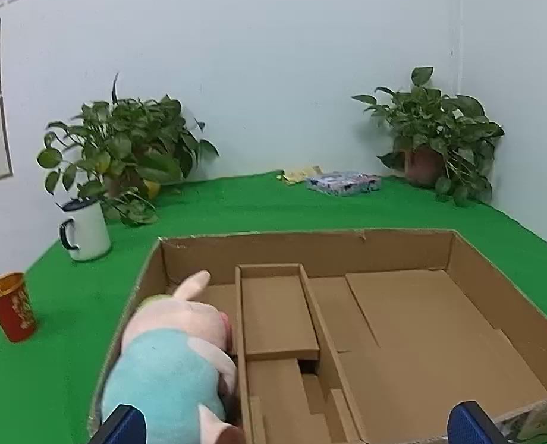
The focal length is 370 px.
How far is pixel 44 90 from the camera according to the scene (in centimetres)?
126.8

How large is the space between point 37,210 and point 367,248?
1484mm

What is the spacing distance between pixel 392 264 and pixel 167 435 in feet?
1.611

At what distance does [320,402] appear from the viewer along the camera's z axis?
337 mm

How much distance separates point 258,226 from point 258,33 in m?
0.823

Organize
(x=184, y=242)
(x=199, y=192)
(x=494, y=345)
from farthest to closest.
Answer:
1. (x=199, y=192)
2. (x=184, y=242)
3. (x=494, y=345)

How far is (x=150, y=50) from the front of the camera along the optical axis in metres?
1.265

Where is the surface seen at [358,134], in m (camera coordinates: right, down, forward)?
(0.331, -0.359, 1.403)

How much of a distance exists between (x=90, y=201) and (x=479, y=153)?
3.846ft

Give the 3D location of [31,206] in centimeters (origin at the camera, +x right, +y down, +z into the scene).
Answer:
(-110.3, -12.8, 141.2)

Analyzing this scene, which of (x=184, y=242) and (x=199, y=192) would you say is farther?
(x=199, y=192)

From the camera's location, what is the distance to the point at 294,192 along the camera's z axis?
1.182 meters

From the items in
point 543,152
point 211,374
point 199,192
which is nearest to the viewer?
point 211,374

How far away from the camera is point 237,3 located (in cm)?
122.5

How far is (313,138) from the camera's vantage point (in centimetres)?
140.9

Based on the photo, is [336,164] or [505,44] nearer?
[505,44]

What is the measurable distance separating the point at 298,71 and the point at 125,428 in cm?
139.9

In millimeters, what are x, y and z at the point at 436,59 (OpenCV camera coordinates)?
(637, -697, 1283)

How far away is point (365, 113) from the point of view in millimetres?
1375

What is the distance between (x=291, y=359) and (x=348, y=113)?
1.196 metres

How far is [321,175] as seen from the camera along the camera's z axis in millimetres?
1248

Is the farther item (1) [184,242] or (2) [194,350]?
(1) [184,242]

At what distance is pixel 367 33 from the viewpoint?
1262 millimetres
